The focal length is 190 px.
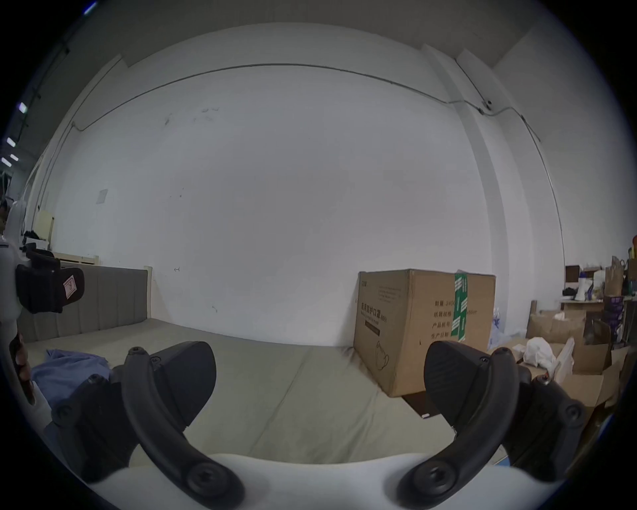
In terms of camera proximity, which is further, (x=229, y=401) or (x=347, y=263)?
(x=347, y=263)

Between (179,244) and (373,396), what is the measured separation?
1.447 meters

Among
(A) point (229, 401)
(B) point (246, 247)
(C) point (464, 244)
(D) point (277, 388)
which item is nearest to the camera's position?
(A) point (229, 401)

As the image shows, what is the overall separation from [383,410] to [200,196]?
1.596 meters

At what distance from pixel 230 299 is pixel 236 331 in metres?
0.214

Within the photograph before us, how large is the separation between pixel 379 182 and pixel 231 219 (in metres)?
1.092

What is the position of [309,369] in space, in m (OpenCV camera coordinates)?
(-0.041, 0.534, 0.777)

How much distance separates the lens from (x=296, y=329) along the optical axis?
1131 mm

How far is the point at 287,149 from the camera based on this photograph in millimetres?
1257

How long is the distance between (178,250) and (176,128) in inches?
48.83

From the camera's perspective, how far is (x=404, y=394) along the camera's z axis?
1.802ft

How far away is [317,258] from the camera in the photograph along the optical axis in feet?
3.931

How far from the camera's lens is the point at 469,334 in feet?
1.939

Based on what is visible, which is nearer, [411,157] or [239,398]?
[239,398]

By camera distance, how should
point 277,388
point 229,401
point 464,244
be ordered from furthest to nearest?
point 464,244, point 277,388, point 229,401

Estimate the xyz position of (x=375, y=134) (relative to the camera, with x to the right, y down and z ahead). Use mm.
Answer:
(479, -1021, 1338)

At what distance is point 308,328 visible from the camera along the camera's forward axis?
1140 mm

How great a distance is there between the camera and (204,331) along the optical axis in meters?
1.057

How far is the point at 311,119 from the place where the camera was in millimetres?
1303

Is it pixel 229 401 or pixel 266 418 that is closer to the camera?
pixel 266 418

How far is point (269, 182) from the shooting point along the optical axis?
1.220 m

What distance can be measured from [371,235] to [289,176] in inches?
27.60

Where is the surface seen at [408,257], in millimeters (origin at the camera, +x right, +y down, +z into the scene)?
(648, 16, 1257)
